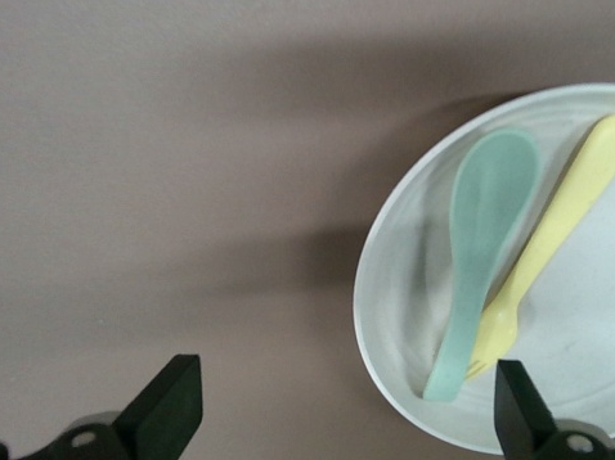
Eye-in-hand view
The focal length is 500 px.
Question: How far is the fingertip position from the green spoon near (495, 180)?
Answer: 11.0 cm

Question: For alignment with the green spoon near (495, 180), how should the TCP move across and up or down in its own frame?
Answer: right 6.1 cm, up 6.5 cm

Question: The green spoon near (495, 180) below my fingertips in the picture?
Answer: no

